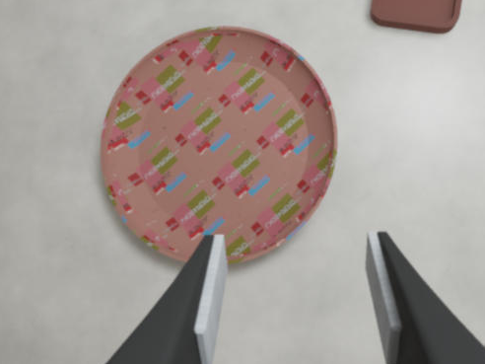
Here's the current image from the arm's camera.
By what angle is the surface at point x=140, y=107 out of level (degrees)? roughly 35 deg
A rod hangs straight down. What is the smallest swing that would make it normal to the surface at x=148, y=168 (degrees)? roughly 0 deg
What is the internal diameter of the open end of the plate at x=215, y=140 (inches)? roughly 7.8 inches
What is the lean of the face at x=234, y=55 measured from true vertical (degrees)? roughly 56 deg
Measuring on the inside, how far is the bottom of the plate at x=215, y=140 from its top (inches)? roughly 0.8 inches
